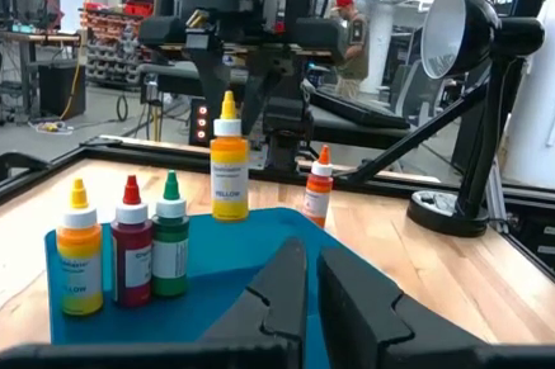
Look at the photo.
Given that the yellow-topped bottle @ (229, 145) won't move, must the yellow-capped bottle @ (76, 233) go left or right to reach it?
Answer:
Right.
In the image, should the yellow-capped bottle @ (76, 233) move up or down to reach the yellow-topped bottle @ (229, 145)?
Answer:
Up.
